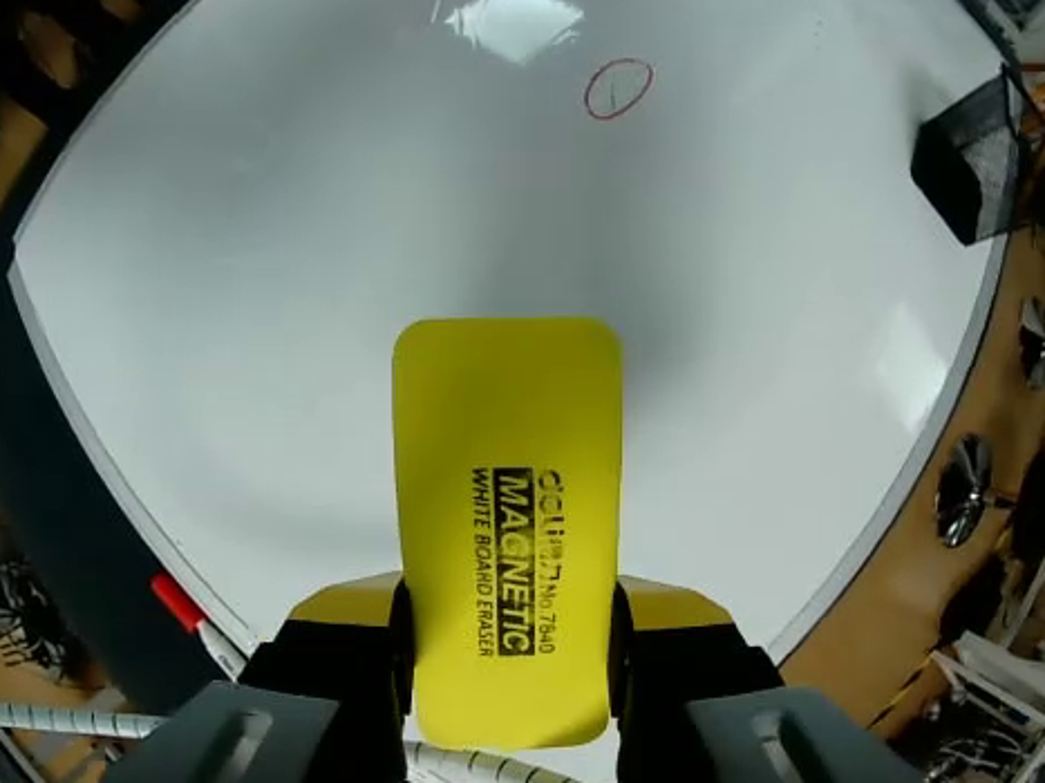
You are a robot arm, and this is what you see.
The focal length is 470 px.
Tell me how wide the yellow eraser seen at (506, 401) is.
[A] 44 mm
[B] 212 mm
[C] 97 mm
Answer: A
